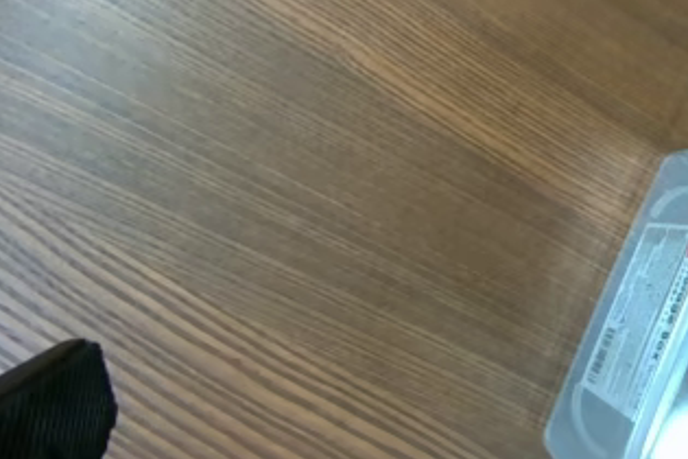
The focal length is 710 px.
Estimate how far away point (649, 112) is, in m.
0.36
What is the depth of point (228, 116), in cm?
31.8
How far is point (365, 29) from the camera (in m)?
0.33
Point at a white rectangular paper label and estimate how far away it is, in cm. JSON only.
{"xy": [671, 250], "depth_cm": 30.2}
